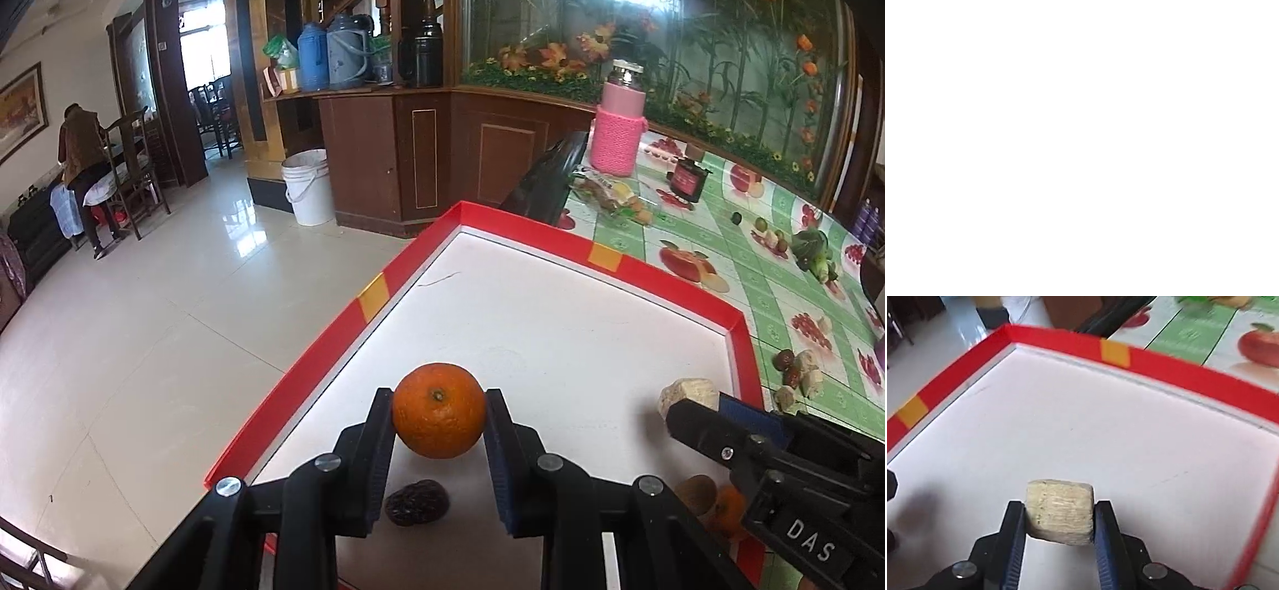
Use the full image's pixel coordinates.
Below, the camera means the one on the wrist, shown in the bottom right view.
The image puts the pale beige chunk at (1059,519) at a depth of 11.5cm.
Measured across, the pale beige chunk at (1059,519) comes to 2.5cm.
